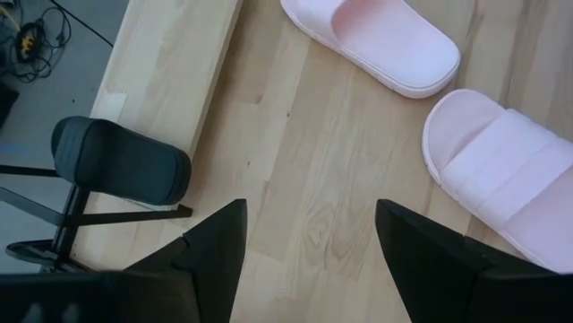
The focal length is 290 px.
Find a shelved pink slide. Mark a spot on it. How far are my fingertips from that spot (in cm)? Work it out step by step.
Where the fingertips would meet: at (315, 214), depth ≈ 11.0 cm
Shelved pink slide: at (500, 161), depth ≈ 26.4 cm
Ahead = object depth − fingertip depth = 26.4 − 11.0 = 15.4 cm
Right of the fingertips ≈ 18.5 cm
Down from the fingertips ≈ -2.2 cm
Straight-line distance = √(ahead² + right² + down²) = √(15.4² + 18.5² + (-2.2)²) = 24.2 cm
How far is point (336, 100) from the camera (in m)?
0.378
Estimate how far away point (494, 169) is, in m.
0.265
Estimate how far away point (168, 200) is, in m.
0.348
